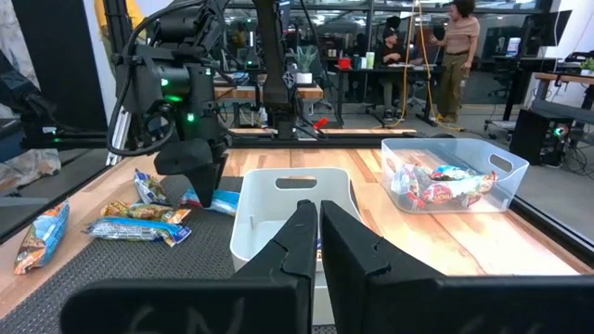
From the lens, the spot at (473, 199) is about 1.5 feet away.
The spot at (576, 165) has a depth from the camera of 9.4 feet.
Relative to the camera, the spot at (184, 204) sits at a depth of 1.6 feet.
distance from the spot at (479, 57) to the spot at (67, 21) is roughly 14.3 feet
